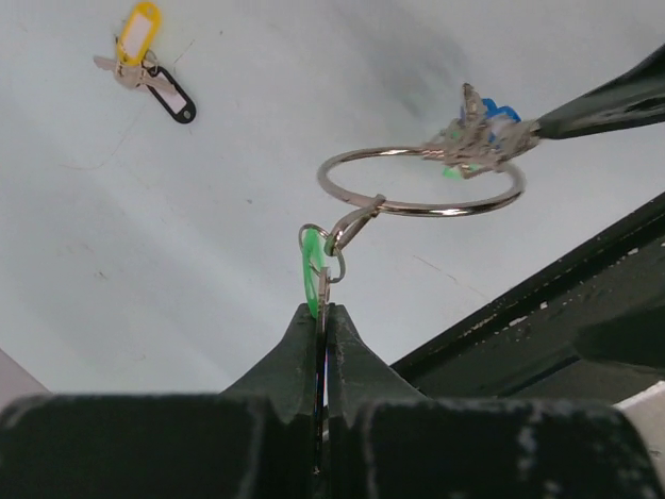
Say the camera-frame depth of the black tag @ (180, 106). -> 0.358m
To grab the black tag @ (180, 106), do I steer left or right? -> left
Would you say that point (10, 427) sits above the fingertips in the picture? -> no
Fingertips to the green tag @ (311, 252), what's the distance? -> 0.030m
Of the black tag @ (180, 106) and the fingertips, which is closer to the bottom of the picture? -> the fingertips
